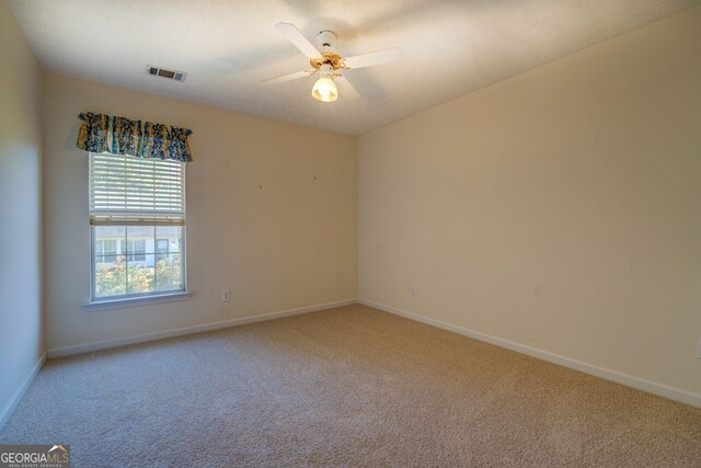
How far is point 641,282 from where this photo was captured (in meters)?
2.44

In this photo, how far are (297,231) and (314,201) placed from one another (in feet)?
1.69

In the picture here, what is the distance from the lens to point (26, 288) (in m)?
2.50

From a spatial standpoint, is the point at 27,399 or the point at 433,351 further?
the point at 433,351

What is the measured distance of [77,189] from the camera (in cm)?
312

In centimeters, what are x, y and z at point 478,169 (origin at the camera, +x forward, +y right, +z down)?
(350, 136, -69)

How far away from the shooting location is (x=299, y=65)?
2.91 meters

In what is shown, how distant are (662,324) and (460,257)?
67.6 inches

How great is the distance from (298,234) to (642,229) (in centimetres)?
356

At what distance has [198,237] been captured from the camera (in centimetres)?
375

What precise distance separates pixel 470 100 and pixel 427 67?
0.85 meters

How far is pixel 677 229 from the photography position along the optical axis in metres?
2.27

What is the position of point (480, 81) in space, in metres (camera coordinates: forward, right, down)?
(3.26, 1.28, -1.51)

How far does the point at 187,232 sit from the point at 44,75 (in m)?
1.86

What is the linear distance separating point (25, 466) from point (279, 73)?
10.4 ft

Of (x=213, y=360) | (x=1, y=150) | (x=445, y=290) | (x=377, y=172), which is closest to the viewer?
(x=1, y=150)

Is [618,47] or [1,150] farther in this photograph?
[618,47]

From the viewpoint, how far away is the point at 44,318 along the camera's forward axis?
9.72 feet

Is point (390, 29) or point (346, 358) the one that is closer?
point (390, 29)

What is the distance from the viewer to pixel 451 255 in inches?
149

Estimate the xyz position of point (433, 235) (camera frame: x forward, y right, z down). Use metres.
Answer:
(4.01, 1.01, 0.01)

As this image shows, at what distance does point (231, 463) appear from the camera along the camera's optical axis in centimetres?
168

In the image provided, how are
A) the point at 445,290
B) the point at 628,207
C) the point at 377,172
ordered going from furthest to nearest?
the point at 377,172, the point at 445,290, the point at 628,207
